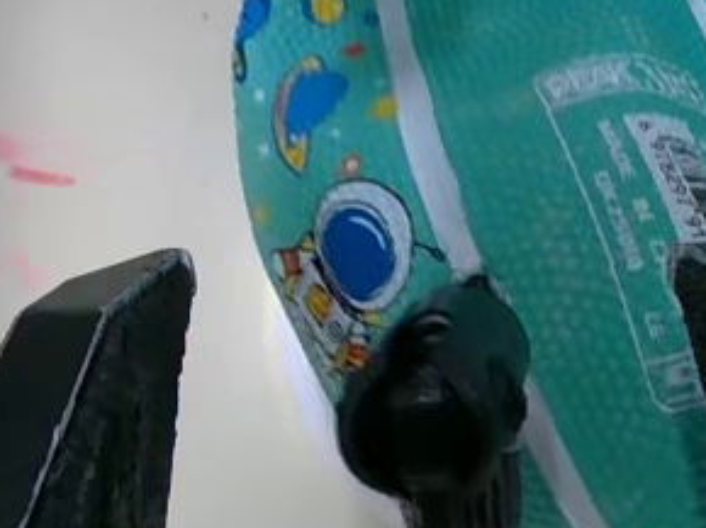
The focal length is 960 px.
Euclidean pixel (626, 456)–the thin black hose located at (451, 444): 39mm.
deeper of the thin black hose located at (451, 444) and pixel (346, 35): Pixel (346, 35).
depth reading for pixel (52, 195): 217mm.
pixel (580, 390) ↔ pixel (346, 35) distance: 75mm.
